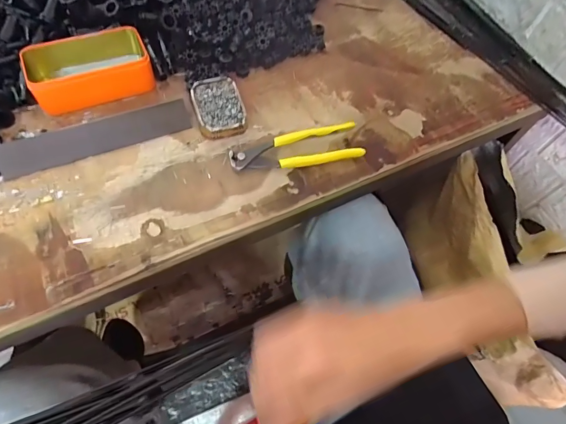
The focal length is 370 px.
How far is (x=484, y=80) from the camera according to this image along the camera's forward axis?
0.543 meters

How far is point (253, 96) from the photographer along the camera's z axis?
51.3 centimetres

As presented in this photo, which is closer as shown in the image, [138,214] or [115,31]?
[138,214]

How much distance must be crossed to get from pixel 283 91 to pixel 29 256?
1.209 feet

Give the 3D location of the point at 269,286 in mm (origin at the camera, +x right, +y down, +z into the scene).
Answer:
(-39, 225, 1107)

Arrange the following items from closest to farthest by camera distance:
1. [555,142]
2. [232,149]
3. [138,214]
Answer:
[138,214]
[232,149]
[555,142]

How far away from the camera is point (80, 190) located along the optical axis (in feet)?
1.371

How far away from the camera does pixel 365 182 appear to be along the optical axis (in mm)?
461

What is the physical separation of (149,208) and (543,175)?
0.630 metres

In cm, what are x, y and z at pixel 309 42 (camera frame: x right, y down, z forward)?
(4.0, -25.3, 55.1)

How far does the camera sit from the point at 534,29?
1.827 ft

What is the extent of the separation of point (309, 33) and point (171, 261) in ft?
1.295

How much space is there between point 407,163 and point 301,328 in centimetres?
28.0

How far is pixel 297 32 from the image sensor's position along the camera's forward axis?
0.549 meters

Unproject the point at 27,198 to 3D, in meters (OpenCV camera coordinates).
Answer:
(-0.283, -0.015, 0.408)

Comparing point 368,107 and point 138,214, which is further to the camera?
point 368,107

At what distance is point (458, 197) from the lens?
22.44 inches

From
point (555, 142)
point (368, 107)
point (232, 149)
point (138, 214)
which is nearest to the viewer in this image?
point (138, 214)

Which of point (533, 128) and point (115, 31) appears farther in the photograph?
point (533, 128)

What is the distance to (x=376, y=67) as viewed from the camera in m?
0.562

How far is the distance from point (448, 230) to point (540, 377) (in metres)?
0.230

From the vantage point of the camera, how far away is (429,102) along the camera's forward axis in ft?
1.700

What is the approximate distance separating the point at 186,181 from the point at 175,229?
65 millimetres
